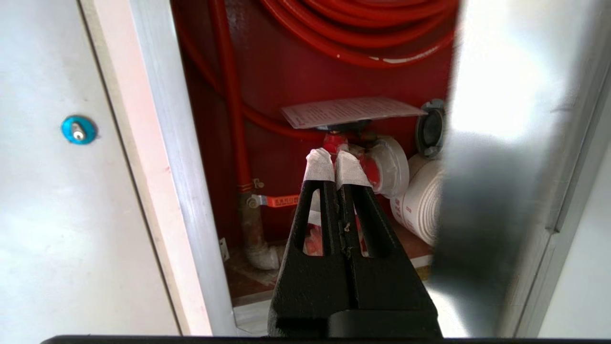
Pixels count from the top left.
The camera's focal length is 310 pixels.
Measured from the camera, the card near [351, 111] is 0.477m away.
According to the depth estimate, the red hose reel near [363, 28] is 0.476m from the camera.
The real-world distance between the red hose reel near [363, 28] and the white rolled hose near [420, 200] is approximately 0.303m.
